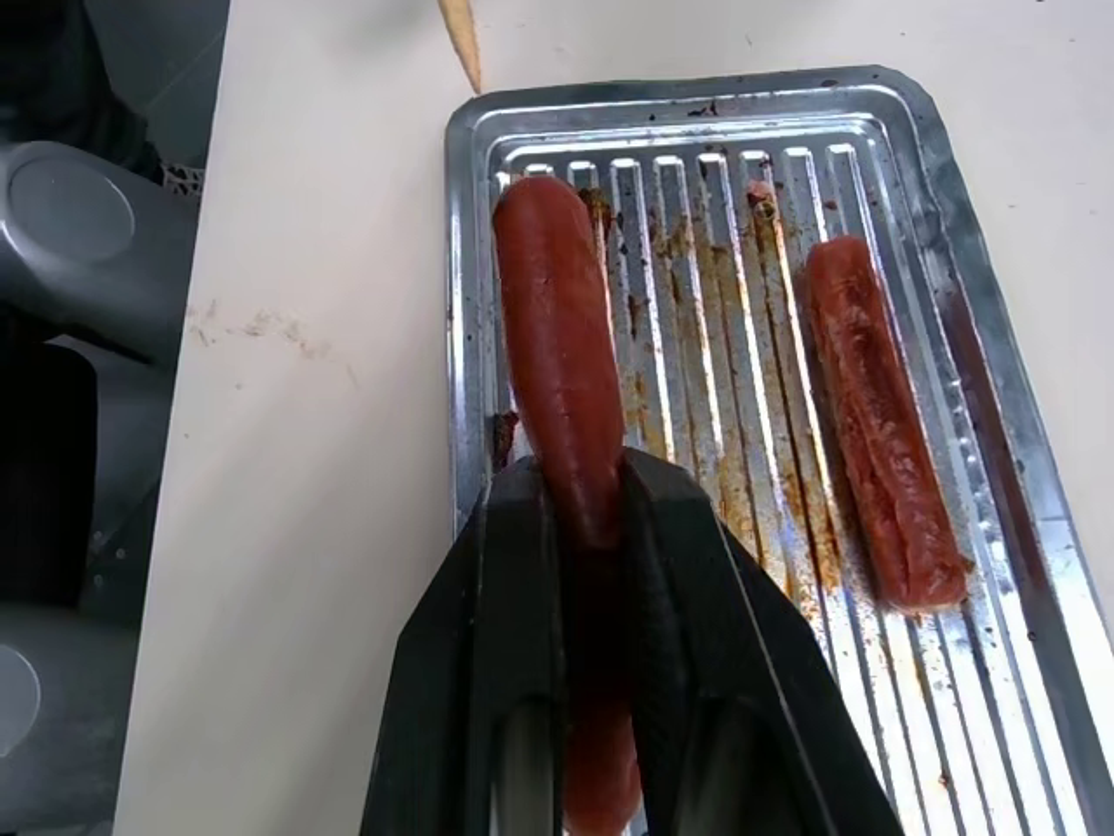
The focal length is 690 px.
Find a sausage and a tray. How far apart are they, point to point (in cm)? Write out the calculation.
Sausage: at (918, 565), depth ≈ 15.4 cm
Tray: at (977, 704), depth ≈ 15.5 cm
Offset across the image ≈ 3.5 cm
Depth offset = 15.5 − 15.4 = 0.1 cm
Total distance = √(offset across the image² + depth offset²) = √(3.5² + 0.1²) = 3.5 cm
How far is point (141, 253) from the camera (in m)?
0.371
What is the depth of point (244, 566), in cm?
17.0
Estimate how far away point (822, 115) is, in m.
0.204
